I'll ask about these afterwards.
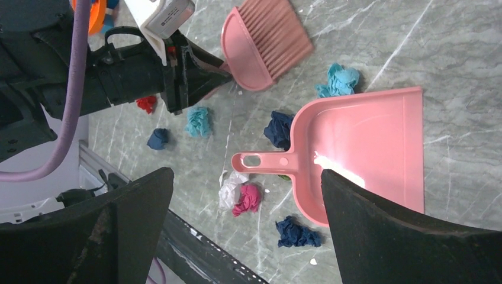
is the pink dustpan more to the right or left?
right
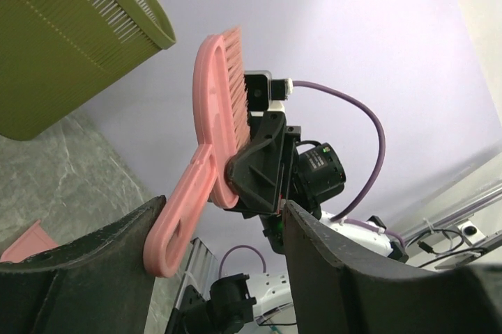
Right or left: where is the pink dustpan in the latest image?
left
